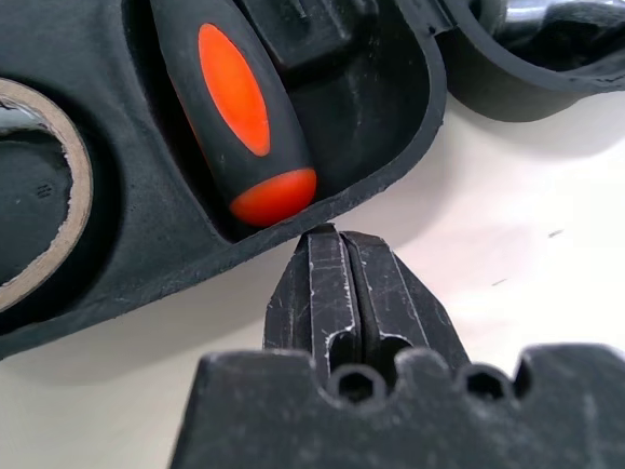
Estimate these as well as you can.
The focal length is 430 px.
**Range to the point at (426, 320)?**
Close to 6.7 cm.

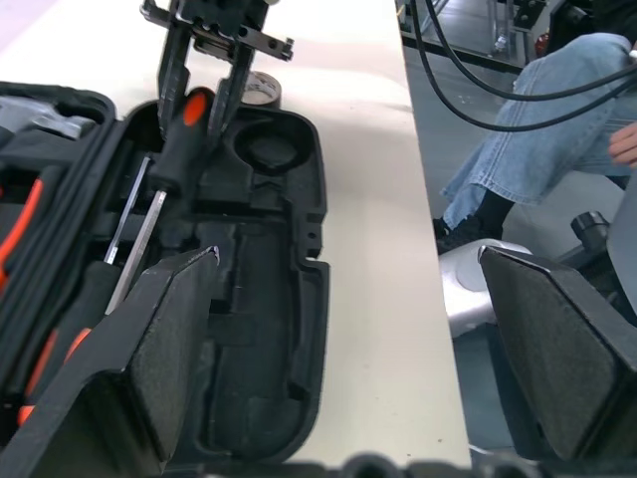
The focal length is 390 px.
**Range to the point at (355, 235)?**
Close to 27.6 cm.

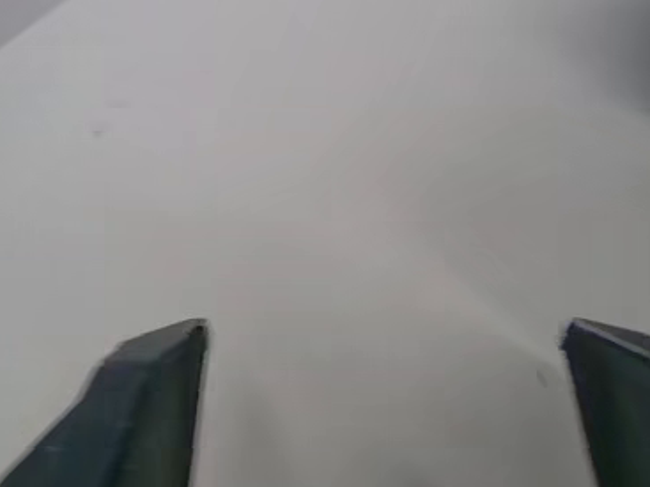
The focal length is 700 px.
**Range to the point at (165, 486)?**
Close to 7.3 cm.

